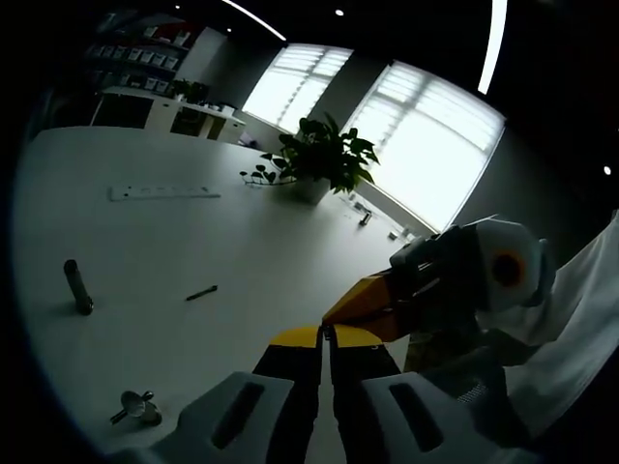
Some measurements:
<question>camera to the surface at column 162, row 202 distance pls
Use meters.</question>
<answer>It's about 0.319 m away.</answer>
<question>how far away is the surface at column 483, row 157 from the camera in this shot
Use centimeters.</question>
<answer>173.7 cm or so.</answer>
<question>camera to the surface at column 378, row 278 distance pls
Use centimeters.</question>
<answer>I'd estimate 12.8 cm.</answer>
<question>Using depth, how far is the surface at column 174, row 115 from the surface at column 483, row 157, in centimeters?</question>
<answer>It comes to 379.1 cm.</answer>
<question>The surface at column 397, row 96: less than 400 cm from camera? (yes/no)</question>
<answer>yes</answer>
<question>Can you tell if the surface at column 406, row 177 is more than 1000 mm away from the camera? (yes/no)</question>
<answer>yes</answer>
